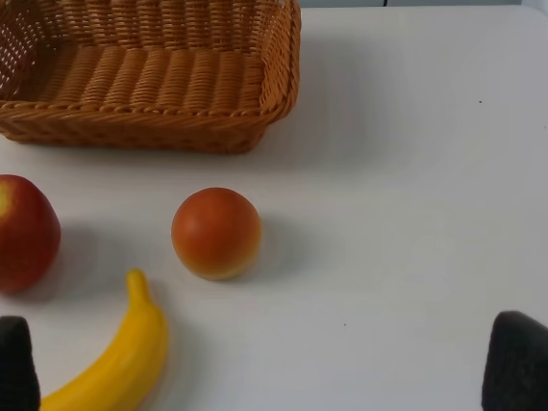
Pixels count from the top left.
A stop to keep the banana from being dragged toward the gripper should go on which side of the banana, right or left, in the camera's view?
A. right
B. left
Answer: A
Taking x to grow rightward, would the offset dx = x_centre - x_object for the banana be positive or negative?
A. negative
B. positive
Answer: B
